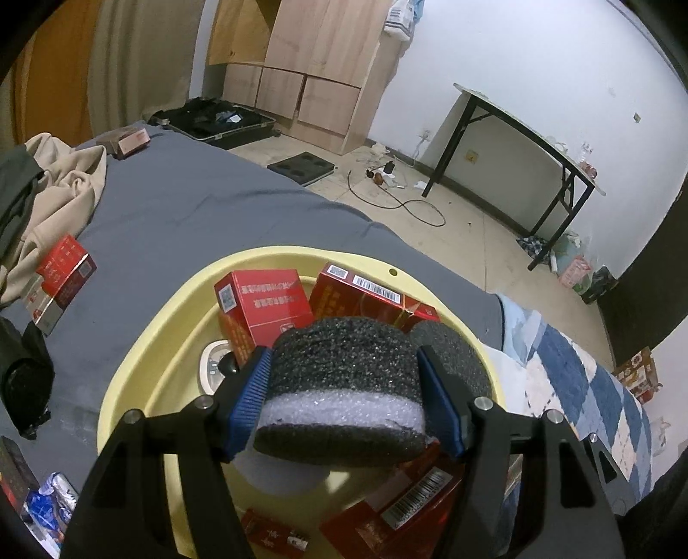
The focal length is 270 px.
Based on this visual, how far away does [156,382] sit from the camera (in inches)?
5.06

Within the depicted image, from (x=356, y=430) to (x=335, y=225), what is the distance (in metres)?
0.237

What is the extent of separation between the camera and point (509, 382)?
21.2 centimetres

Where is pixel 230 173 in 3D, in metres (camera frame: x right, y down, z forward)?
(-0.139, -0.137, 0.292)

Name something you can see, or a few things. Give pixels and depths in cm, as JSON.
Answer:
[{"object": "pale yellow basin", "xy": [129, 387], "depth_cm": 10.7}, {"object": "foam roll", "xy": [344, 387], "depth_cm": 8.2}]

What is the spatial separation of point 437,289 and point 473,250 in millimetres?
1303

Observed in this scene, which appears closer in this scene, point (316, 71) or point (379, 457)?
point (379, 457)

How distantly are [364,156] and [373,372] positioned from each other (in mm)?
1867

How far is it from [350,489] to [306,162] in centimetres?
149.2

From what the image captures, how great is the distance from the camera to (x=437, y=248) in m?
1.268

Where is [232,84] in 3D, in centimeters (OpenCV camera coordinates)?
(-77.0, -141.3, 137.9)

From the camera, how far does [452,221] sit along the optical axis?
58.88 inches

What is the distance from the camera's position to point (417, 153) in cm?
176.3

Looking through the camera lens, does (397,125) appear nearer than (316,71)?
No

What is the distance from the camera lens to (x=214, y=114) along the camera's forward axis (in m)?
1.263

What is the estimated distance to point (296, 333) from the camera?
10.6cm

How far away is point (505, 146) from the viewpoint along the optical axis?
143.8 centimetres

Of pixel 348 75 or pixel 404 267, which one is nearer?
pixel 404 267
